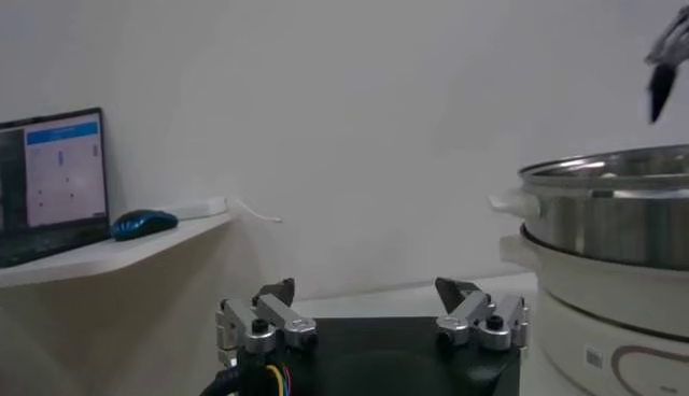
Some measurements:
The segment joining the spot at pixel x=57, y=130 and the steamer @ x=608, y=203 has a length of 92.0 centimeters.
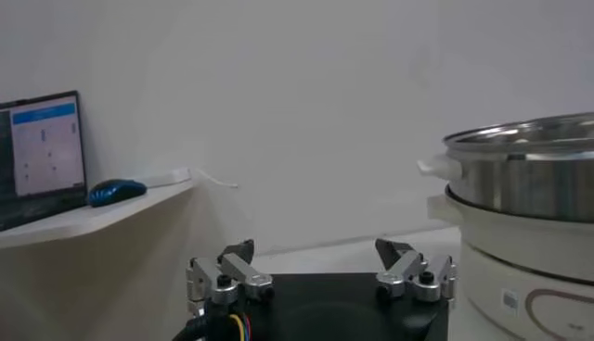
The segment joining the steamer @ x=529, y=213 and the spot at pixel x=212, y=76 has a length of 62.2 centimeters.
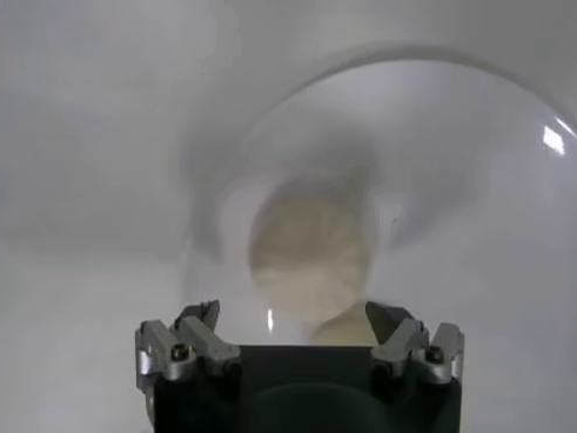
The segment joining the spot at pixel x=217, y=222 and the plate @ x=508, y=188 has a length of 20.9 centimeters.
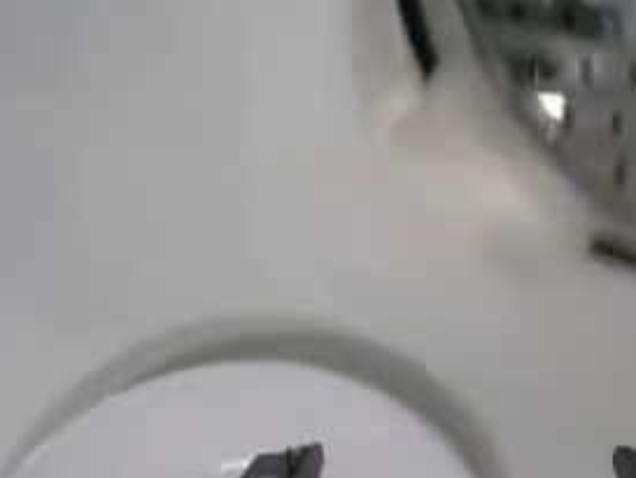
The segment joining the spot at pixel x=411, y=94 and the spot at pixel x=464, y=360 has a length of 16.9 centimeters.
